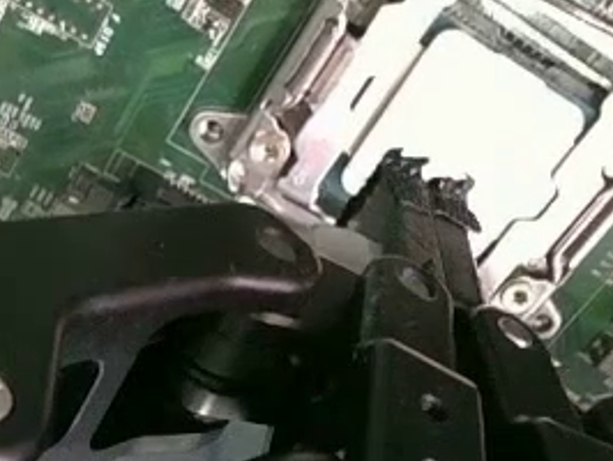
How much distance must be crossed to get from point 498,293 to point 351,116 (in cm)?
5.7

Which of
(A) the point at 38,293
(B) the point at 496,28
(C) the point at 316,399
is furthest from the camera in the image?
(B) the point at 496,28

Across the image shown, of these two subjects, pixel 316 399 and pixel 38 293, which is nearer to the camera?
pixel 38 293

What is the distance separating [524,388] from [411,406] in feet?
0.09

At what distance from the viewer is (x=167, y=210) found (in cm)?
10.5

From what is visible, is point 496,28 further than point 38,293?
Yes

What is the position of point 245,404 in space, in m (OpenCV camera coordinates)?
(-0.007, 0.021, 0.109)

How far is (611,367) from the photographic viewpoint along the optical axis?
22.4 cm

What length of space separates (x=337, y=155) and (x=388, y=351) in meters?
0.11

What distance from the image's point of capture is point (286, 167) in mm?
202

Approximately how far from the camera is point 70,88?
0.20m

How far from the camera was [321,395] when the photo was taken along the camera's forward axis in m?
0.11

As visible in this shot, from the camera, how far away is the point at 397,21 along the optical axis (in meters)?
0.19

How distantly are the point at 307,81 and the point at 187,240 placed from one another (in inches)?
3.83

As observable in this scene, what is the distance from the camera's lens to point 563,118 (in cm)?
19.4

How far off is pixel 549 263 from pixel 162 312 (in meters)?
0.14

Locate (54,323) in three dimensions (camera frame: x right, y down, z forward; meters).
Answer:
(-0.022, 0.008, 0.081)

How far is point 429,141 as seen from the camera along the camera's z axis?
7.74 inches

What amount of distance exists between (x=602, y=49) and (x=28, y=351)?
0.500 feet

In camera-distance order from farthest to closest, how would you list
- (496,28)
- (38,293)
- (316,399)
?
(496,28)
(316,399)
(38,293)

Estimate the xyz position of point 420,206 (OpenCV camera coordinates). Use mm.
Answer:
(18, -4, 146)

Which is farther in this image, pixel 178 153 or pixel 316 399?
pixel 178 153

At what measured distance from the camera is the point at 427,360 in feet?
0.33
